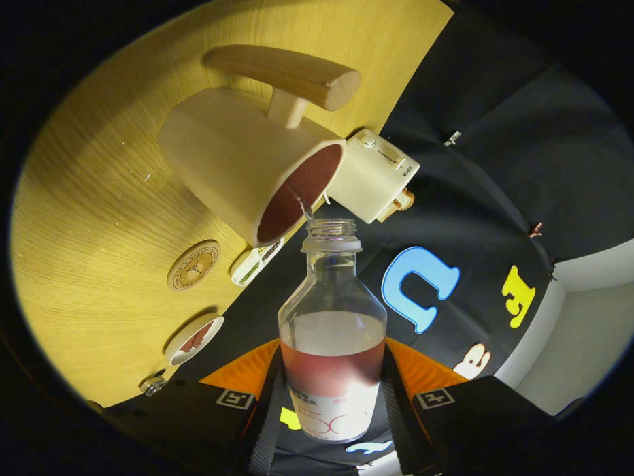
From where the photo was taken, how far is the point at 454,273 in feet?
2.524

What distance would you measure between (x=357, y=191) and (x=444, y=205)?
0.588m

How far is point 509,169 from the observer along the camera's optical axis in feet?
2.356

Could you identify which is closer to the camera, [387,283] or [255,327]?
[255,327]

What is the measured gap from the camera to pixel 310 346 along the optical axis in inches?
3.72

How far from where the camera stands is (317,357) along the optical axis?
9.2 centimetres

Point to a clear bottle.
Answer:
(332, 312)

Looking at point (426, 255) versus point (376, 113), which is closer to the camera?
point (376, 113)

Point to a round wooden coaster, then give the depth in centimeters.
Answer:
(193, 265), 22.4 centimeters

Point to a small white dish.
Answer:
(194, 339)

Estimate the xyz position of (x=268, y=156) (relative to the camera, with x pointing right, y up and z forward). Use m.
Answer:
(-0.022, 0.040, 0.089)

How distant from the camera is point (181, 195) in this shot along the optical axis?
156mm

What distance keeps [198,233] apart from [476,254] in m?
1.015

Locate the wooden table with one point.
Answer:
[100, 196]

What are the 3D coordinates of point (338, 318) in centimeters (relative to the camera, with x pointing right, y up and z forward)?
(0.9, -4.2, 9.6)

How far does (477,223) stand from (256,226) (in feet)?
3.503

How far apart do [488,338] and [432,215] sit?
0.736 m

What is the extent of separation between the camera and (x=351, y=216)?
777mm

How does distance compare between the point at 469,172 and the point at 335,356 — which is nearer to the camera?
the point at 335,356

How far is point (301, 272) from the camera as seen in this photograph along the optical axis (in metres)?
0.707

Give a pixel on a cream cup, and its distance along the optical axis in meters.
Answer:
(237, 156), 0.092 meters

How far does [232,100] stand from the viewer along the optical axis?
0.350ft
